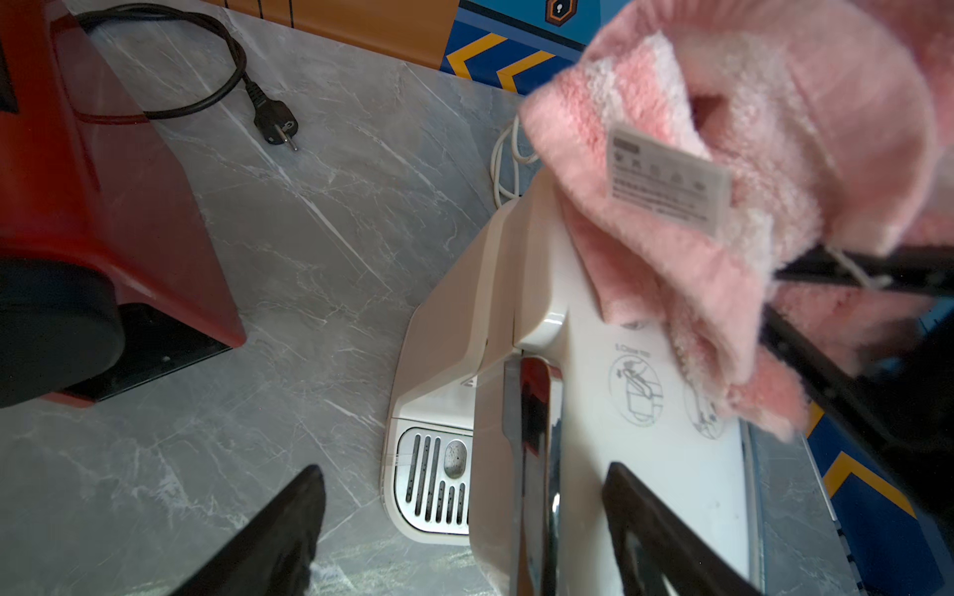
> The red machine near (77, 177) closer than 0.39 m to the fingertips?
Yes.
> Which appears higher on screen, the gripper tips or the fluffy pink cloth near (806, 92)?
The fluffy pink cloth near (806, 92).
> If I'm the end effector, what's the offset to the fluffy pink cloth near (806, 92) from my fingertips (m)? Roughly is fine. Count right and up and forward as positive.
[0.09, 0.09, 0.03]
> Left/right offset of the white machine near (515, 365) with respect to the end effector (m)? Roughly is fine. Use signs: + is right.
0.02
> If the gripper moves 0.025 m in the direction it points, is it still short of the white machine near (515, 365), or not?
Yes.
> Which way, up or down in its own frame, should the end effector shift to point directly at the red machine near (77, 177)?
up
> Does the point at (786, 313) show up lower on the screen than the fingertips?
No.
